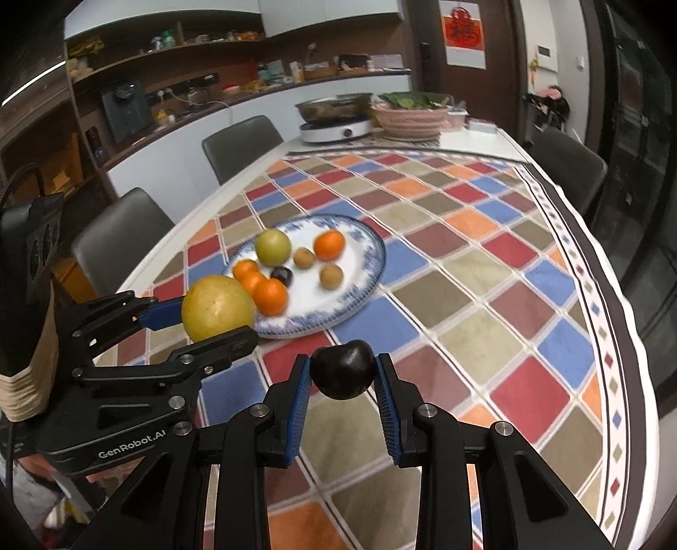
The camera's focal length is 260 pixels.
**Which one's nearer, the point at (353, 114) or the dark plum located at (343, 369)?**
dark plum located at (343, 369)

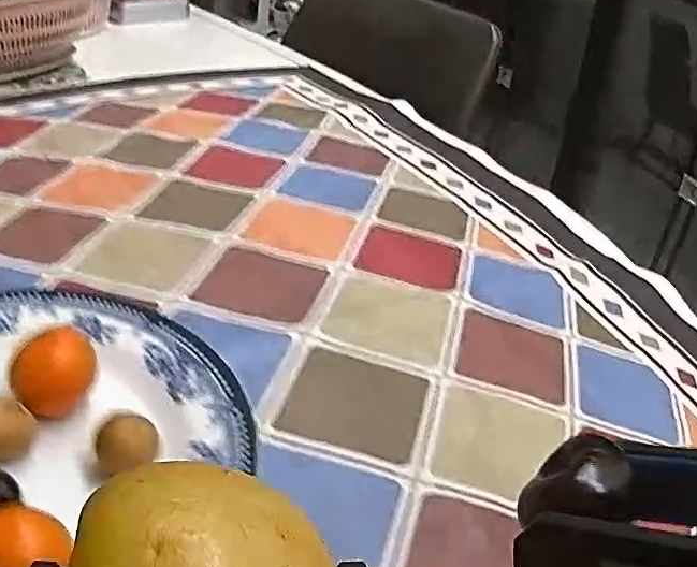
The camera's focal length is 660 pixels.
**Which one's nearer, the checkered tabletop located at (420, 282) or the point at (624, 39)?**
checkered tabletop located at (420, 282)

